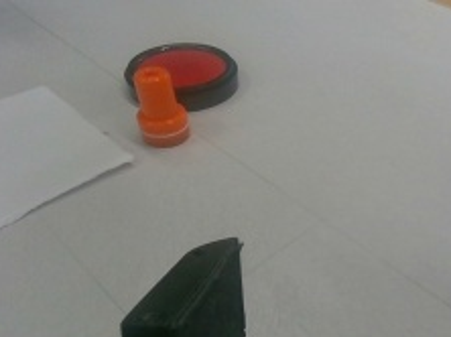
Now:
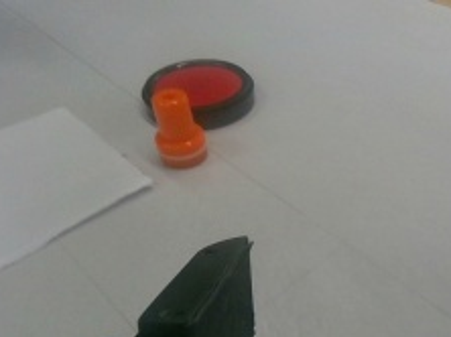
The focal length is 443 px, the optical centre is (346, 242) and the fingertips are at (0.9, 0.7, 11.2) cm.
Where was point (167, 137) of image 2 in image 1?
[149, 116]
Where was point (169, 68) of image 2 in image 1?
[153, 50]
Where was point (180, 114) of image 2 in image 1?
[162, 95]
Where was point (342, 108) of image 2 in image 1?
[326, 94]
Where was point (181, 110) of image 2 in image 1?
[163, 88]
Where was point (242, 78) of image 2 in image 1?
[226, 61]
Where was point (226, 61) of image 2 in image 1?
[210, 45]
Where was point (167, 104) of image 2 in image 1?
[149, 81]
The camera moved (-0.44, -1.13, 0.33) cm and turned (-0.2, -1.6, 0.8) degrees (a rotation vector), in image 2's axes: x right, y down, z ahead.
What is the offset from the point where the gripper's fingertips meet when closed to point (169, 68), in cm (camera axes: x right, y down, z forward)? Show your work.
Same point in image 1: (153, 50)
Lens distortion: small
Corrected for the turn = (153, 50) rotated by (0.2, 1.6, -0.8) degrees = (165, 53)
Shift in y = 53 - 68 = -15 px
Pixels from centre = 53 - 242 = -189 px
Depth = (focal length * move down - pixels from centre * move ahead) / shift = (443 * (-1.13) - (-189) * 0.33) / (-15) = (-500.59 - (-62.37)) / (-15) = -438.22 / (-15) = 29.2 cm
Right of the camera: about -11.8 cm
Down from the camera: about -11.7 cm
From the fingertips = (right, down, depth) - fingertips = (-11.8, -11.7, 29.2) - (0.9, 0.7, 11.2) = (-12.7, -12.4, 18.0) cm
Between the fingers? no
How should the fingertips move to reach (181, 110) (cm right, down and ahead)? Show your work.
Same point in image 1: (163, 88)
Lens distortion: small
Corrected for the turn = (163, 88) rotated by (0.2, 1.6, -0.8) degrees = (175, 90)
Shift in y = 90 - 110 = -20 px
Pixels from centre = 90 - 242 = -152 px
Depth = (focal length * move down - pixels from centre * move ahead) / shift = (443 * (-1.13) - (-152) * 0.33) / (-20) = (-500.59 - (-50.16)) / (-20) = -450.43 / (-20) = 22.5 cm
Right of the camera = (x - centre x) * depth / focal length = (181 - 346) * 22.5 / 443 = -8.4 cm
Down from the camera = (y - centre y) * depth / focal length = (110 - 242) * 22.5 / 443 = -6.7 cm
From the fingertips = (right, down, depth) - fingertips = (-8.4, -6.7, 22.5) - (0.9, 0.7, 11.2) = (-9.3, -7.4, 11.3) cm
Between the fingers? no
